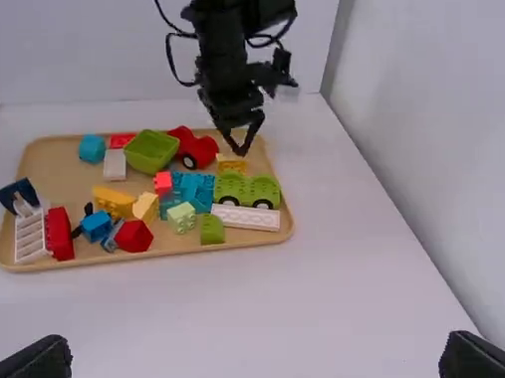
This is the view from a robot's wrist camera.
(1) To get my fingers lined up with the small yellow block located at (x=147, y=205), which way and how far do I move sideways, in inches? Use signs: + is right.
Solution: -5.7
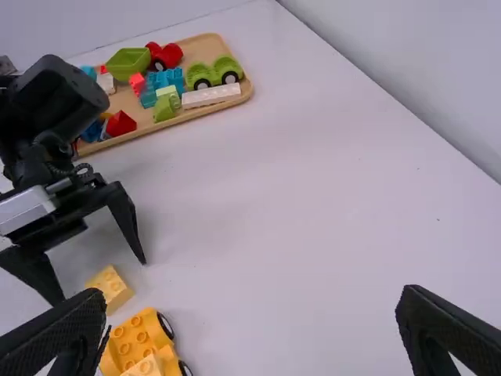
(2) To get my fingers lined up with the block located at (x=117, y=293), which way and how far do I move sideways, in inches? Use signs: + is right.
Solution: -5.2
